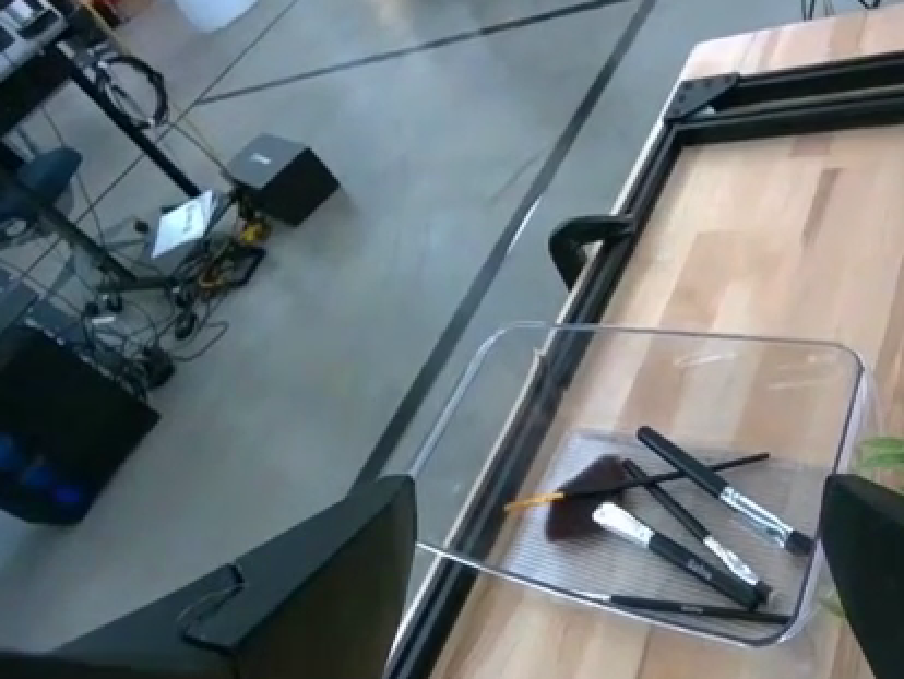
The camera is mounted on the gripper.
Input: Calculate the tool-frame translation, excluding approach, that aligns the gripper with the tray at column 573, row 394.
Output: 1 mm right / 140 mm down
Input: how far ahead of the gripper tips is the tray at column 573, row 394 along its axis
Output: ~406 mm
